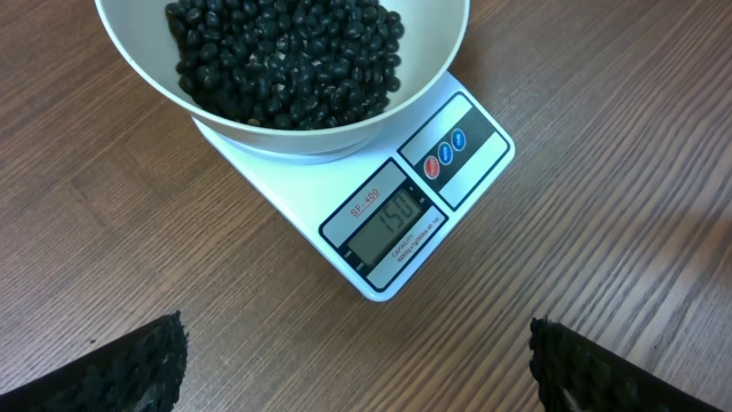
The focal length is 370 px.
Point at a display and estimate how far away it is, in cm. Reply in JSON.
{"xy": [397, 215], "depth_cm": 23.7}
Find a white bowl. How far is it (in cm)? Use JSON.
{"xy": [133, 17], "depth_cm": 16.8}
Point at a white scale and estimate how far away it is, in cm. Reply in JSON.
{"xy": [378, 204], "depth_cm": 23.5}
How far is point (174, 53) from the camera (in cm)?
20.1
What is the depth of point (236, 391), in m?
0.218
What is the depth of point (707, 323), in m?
0.279
